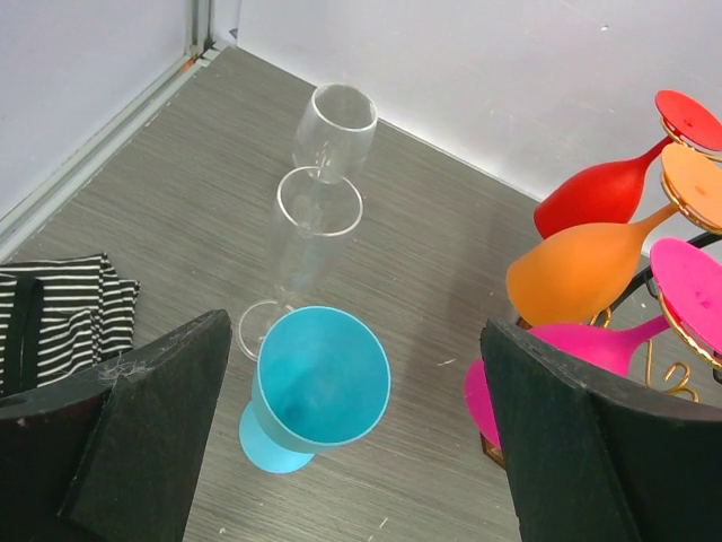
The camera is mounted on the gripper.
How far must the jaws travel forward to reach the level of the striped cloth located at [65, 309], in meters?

0.133 m along the approach axis.

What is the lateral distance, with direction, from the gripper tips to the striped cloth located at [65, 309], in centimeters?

25.4 cm left to line up with the striped cloth located at [65, 309].

